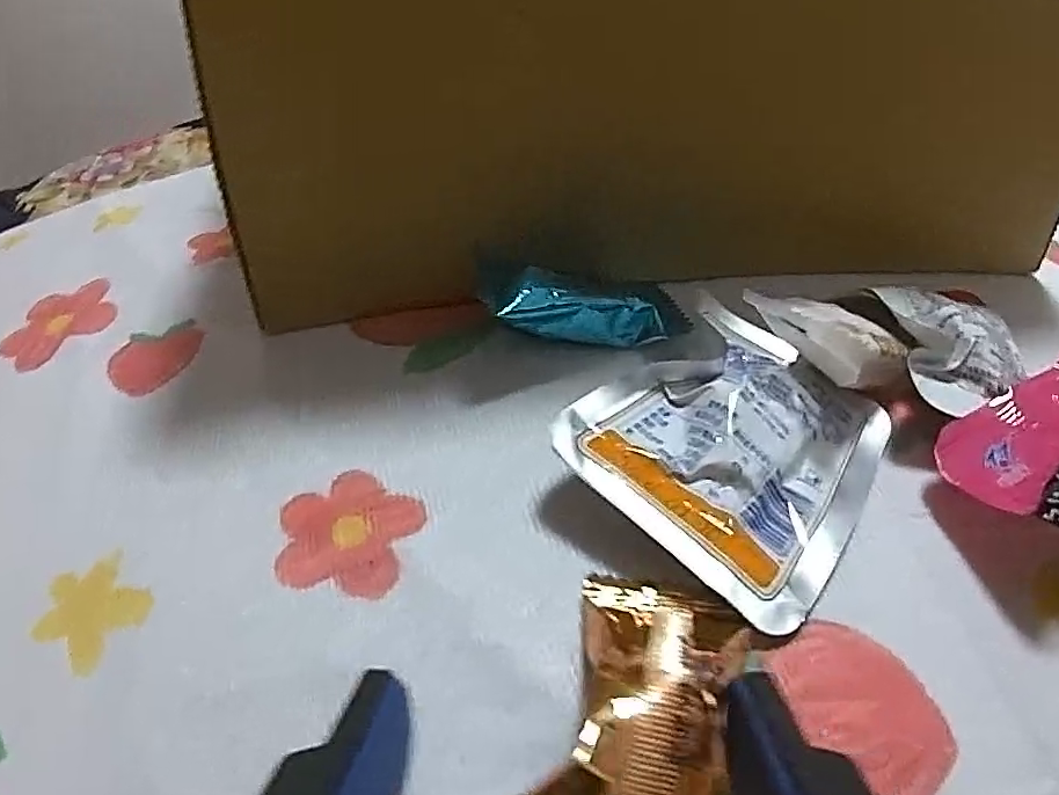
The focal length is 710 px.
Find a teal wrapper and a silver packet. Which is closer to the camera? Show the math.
Teal wrapper: at (549, 303), depth ≈ 17.5 cm
Silver packet: at (742, 460), depth ≈ 15.4 cm
Compare the depths: 15.4 < 17.5
Closer: silver packet
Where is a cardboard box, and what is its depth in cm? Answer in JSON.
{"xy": [600, 84], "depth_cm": 16.0}
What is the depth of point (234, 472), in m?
0.161
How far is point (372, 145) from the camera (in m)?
0.160
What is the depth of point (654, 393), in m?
0.163
